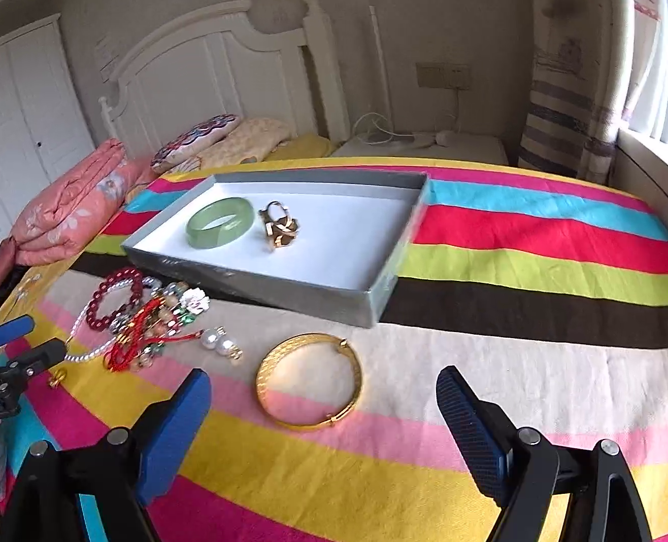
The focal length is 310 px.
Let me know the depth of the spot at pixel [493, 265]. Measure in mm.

216 mm.

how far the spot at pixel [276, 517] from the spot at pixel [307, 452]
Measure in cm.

3.8 cm.

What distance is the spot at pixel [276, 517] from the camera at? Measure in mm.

110 mm.

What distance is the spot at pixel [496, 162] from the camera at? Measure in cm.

71.2 cm.

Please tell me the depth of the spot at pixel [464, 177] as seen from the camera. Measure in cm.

33.9 cm.

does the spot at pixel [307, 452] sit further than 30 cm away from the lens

No.

